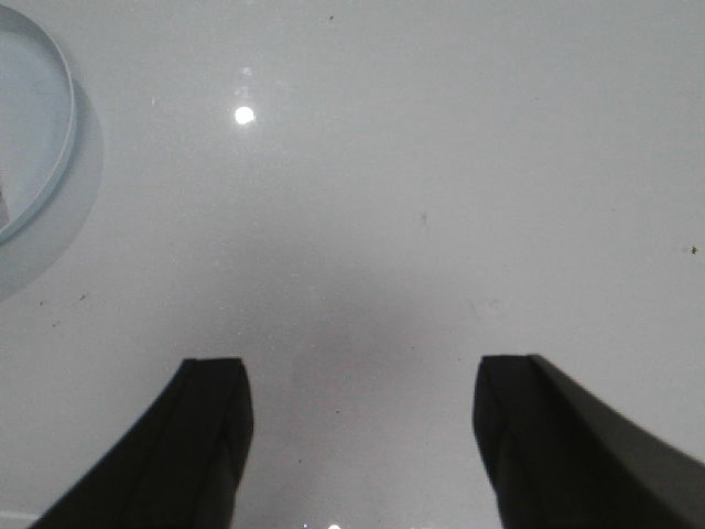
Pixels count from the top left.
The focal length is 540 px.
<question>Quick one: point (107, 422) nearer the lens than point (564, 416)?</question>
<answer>no</answer>
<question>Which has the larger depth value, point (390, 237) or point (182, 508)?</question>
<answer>My answer is point (390, 237).</answer>
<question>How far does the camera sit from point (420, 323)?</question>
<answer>I'd say 303 mm.</answer>
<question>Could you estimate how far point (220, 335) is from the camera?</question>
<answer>Looks like 303 mm.</answer>
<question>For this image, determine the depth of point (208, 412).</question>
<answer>Approximately 90 mm.</answer>
